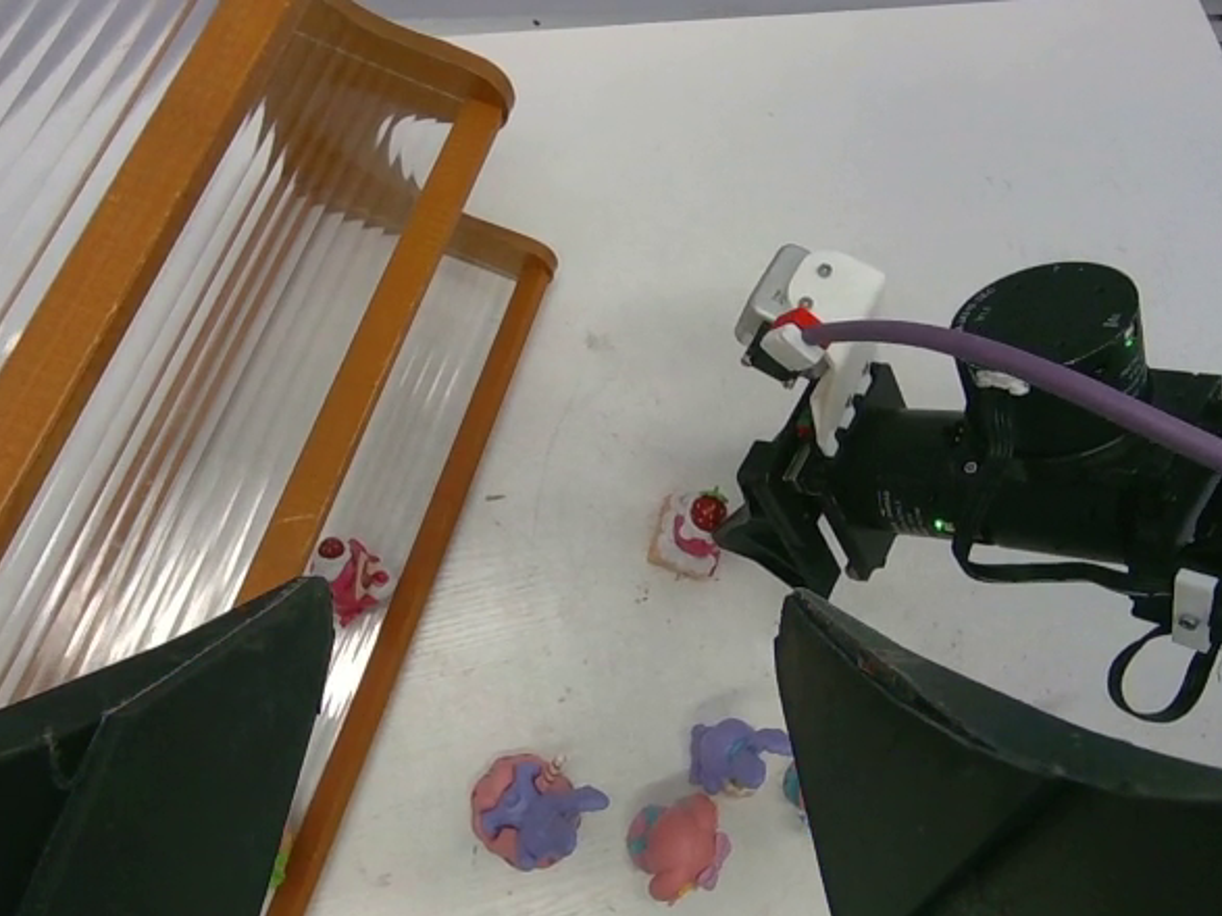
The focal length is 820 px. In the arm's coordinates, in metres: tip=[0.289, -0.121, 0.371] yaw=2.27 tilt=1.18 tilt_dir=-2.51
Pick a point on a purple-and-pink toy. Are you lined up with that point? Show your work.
Purple-and-pink toy: pixel (729, 750)
Where the gripper would land if lowered straight down: (481, 704)
Gap right in the picture ≈ 0.136 m
Gap up in the picture ≈ -0.025 m
Picture right, in the arm's axes = (cos(yaw), sin(yaw)) = (cos(2.27), sin(2.27)) = (-0.644, 0.765)
Picture up, in the arm's axes = (-sin(yaw), cos(yaw)) = (-0.765, -0.644)
Move = gap right · picture right + gap up · picture up = 0.136 · (-0.644, 0.765) + (-0.025) · (-0.765, -0.644) = (-0.068, 0.120) m
New position = tip + move = (0.289, -0.121) + (-0.068, 0.120) = (0.221, -0.001) m
Length of the move = √((-0.068)² + 0.120²) = 0.138 m
Lined up (within 0.02 m)? 0.138 ≥ 0.02, so no
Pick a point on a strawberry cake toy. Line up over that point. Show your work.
Strawberry cake toy: pixel (688, 550)
Where the gripper would land if lowered straight down: (481, 704)
Gap right in the picture ≈ 0.128 m
Gap up in the picture ≈ 0.099 m
Picture right, in the arm's axes = (cos(yaw), sin(yaw)) = (cos(2.27), sin(2.27)) = (-0.644, 0.765)
Picture up, in the arm's axes = (-sin(yaw), cos(yaw)) = (-0.765, -0.644)
Move = gap right · picture right + gap up · picture up = 0.128 · (-0.644, 0.765) + 0.099 · (-0.765, -0.644) = (-0.158, 0.034) m
New position = tip + move = (0.289, -0.121) + (-0.158, 0.034) = (0.131, -0.087) m
Length of the move = √((-0.158)² + 0.034²) = 0.162 m
Lined up to begin with (within 0.02 m)? 0.162 ≥ 0.02, so no
